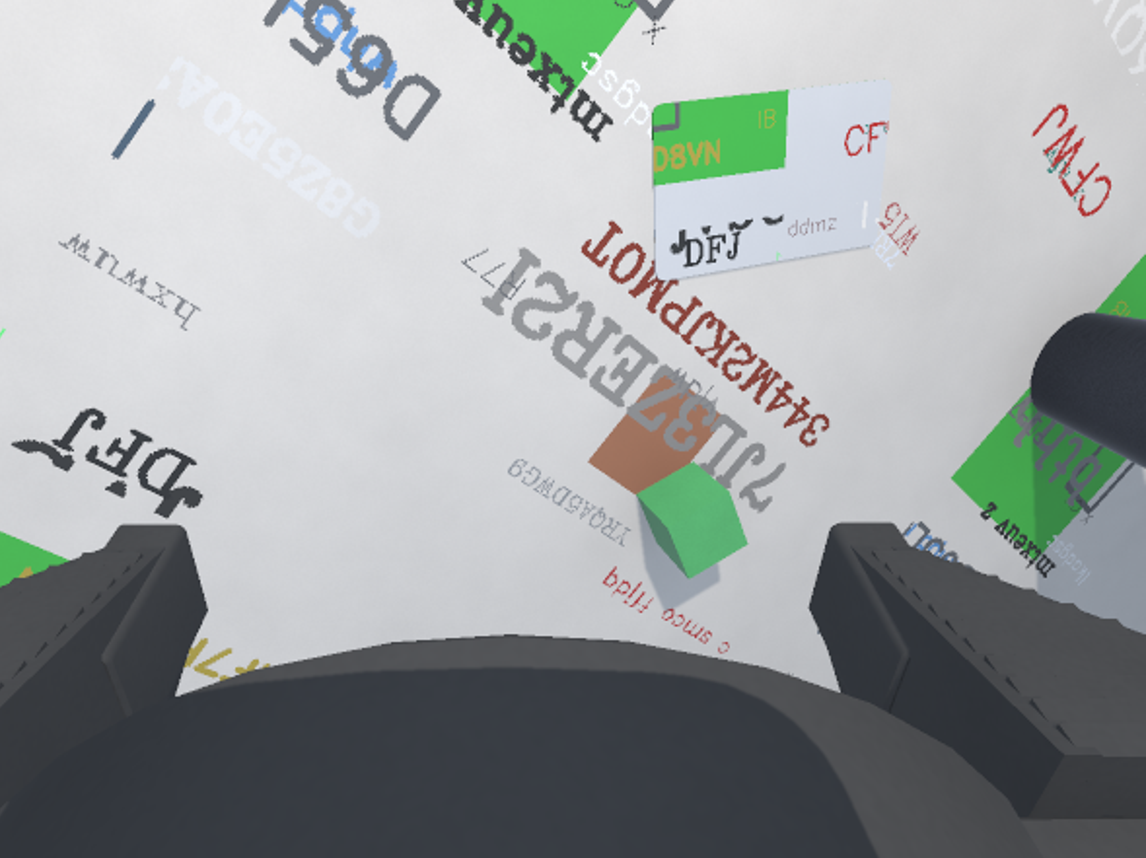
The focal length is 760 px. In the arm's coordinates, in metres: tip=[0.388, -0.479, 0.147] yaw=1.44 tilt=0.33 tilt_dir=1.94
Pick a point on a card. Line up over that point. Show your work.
Card: pixel (767, 176)
Going straight down, the gripper lands at: (382, 323)
Gap right in the picture ≈ 0.126 m
Gap up in the picture ≈ 0.040 m
Picture right, in the arm's axes = (cos(yaw), sin(yaw)) = (cos(1.44), sin(1.44)) = (0.130, 0.991)
Picture up, in the arm's axes = (-sin(yaw), cos(yaw)) = (-0.991, 0.130)
Move = gap right × picture right + gap up × picture up = 0.126 × (0.130, 0.991) + 0.040 × (-0.991, 0.130) = (-0.023, 0.130) m
Goal = tip + move = (0.388, -0.479) + (-0.023, 0.130) = (0.365, -0.349) m
Length of the move = √((-0.023)² + 0.130²) = 0.132 m
Lined up to begin with (within 0.02 m)? 0.132 ≥ 0.02, so no
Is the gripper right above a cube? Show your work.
Cube: pixel (693, 518)
Going straight down, the gripper lands at: (382, 323)
Gap right in the picture ≈ 0.097 m
Gap up in the picture ≈ -0.069 m
Picture right, in the arm's axes = (cos(yaw), sin(yaw)) = (cos(1.44), sin(1.44)) = (0.130, 0.991)
Picture up, in the arm's axes = (-sin(yaw), cos(yaw)) = (-0.991, 0.130)
Move = gap right × picture right + gap up × picture up = 0.097 × (0.130, 0.991) + (-0.069) × (-0.991, 0.130) = (0.081, 0.087) m
Goal = tip + move = (0.388, -0.479) + (0.081, 0.087) = (0.469, -0.392) m
Length of the move = √(0.081² + 0.087²) = 0.119 m
Lined up (within 0.02 m)? 0.119 ≥ 0.02, so no
